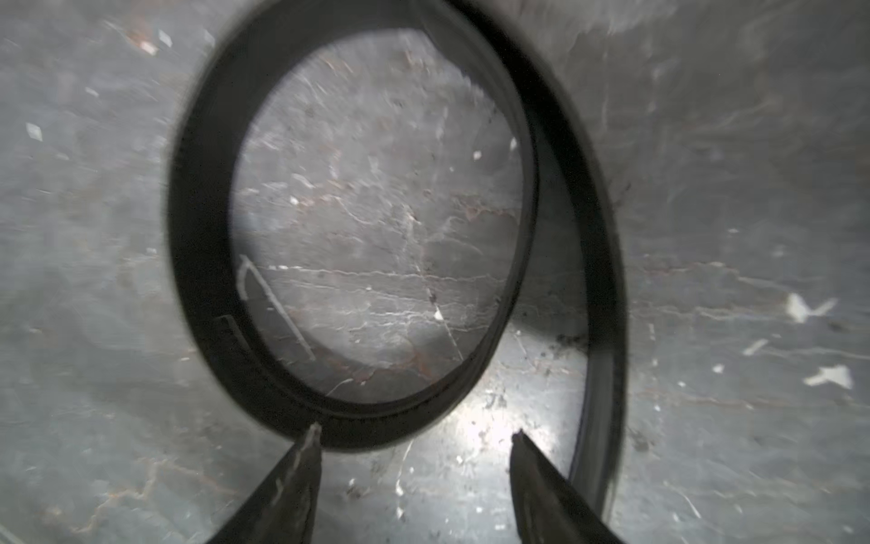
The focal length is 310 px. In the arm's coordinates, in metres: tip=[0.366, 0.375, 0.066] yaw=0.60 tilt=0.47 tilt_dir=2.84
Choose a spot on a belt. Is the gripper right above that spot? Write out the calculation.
Belt: pixel (203, 235)
Going straight down, the gripper lands at: (455, 380)
Offset right in the picture ≈ -0.141 m
Offset up in the picture ≈ 0.061 m
Picture right, in the arm's axes = (cos(yaw), sin(yaw)) = (cos(0.60), sin(0.60)) = (0.825, 0.565)
Picture up, in the arm's axes = (-sin(yaw), cos(yaw)) = (-0.565, 0.825)
Move = offset right · picture right + offset up · picture up = -0.141 · (0.825, 0.565) + 0.061 · (-0.565, 0.825) = (-0.151, -0.029) m
Goal = tip + move = (0.366, 0.375) + (-0.151, -0.029) = (0.215, 0.346) m
Length of the move = √((-0.151)² + (-0.029)²) = 0.154 m
Lined up (within 0.02 m)? 0.154 ≥ 0.02, so no
